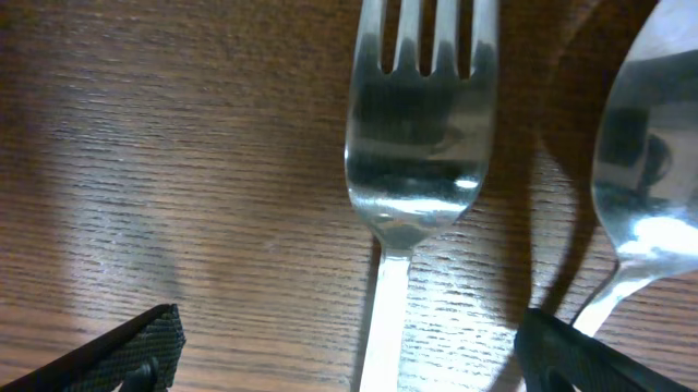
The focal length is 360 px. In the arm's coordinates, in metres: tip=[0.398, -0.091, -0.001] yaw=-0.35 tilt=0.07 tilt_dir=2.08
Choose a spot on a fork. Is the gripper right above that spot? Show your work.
Fork: at (420, 118)
Where the gripper would land: (346, 307)
Gap right in the image ≈ 0.015 m
Gap up in the image ≈ 0.055 m
Image right, in the arm's axes = (cos(yaw), sin(yaw)) = (cos(-0.35), sin(-0.35)) = (0.939, -0.343)
Image up, in the arm's axes = (-sin(yaw), cos(yaw)) = (0.343, 0.939)
Move = gap right * image right + gap up * image up = 0.015 * (0.939, -0.343) + 0.055 * (0.343, 0.939) = (0.033, 0.046) m
New position = tip + move = (0.398, -0.091) + (0.033, 0.046) = (0.431, -0.045) m
Length of the move = sqrt(0.033^2 + 0.046^2) = 0.057 m
Lined up (within 0.02 m)? 0.057 >= 0.02, so no
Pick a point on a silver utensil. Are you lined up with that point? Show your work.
Silver utensil: at (646, 161)
Where the gripper would land: (346, 307)
Gap right in the image ≈ 0.060 m
Gap up in the image ≈ 0.049 m
Image right, in the arm's axes = (cos(yaw), sin(yaw)) = (cos(-0.35), sin(-0.35)) = (0.939, -0.343)
Image up, in the arm's axes = (-sin(yaw), cos(yaw)) = (0.343, 0.939)
Move = gap right * image right + gap up * image up = 0.060 * (0.939, -0.343) + 0.049 * (0.343, 0.939) = (0.073, 0.025) m
New position = tip + move = (0.398, -0.091) + (0.073, 0.025) = (0.471, -0.066) m
Length of the move = sqrt(0.073^2 + 0.025^2) = 0.077 m
Lined up (within 0.02 m)? 0.077 >= 0.02, so no
